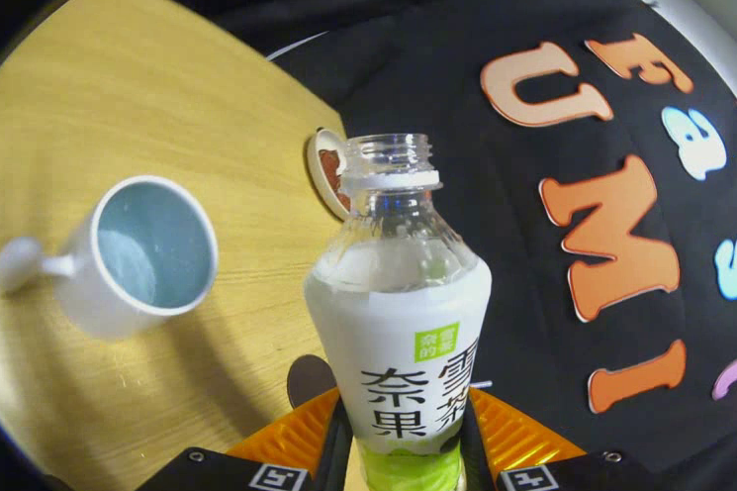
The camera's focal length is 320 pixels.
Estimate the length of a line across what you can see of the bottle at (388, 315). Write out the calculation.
Physical span ≈ 5.2 cm
Edges: (306, 302), (480, 330)
Span in the image = √((480 − 306)² + (330 − 302)²) = 176 px
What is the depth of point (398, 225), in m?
0.091
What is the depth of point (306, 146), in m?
0.590
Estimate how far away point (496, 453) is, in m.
0.086
